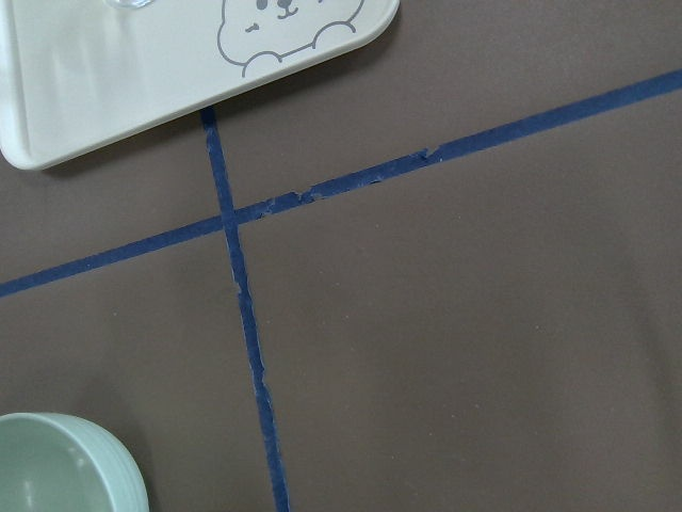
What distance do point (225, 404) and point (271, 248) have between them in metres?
0.103

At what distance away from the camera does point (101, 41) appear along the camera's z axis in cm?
36.2

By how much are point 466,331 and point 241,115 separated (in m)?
0.196

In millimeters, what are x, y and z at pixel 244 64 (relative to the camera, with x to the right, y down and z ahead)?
(-64, -124, 323)

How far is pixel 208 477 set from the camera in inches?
12.21

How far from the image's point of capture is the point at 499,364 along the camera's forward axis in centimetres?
26.5

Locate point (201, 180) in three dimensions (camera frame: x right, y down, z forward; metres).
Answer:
(-0.094, -0.049, 0.329)

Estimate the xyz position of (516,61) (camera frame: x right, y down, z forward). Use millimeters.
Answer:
(97, -108, 275)

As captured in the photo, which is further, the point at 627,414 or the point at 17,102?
the point at 17,102

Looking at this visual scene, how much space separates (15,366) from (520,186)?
0.372m

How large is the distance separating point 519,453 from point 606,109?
0.187 meters

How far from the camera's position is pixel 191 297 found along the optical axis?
32.4cm

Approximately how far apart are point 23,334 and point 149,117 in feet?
0.612

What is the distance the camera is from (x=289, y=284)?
30.5 centimetres

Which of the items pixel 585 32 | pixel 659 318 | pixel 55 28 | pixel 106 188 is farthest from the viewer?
pixel 55 28

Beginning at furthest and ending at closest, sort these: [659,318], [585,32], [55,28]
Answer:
[55,28] > [585,32] > [659,318]

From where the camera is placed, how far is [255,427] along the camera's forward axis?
0.997ft

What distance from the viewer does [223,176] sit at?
324mm

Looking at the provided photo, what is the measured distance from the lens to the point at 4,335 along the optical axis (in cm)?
36.9

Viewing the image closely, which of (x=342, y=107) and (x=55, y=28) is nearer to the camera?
(x=342, y=107)

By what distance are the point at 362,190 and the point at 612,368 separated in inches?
6.45

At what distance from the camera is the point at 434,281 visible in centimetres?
27.9

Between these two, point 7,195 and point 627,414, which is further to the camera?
point 7,195
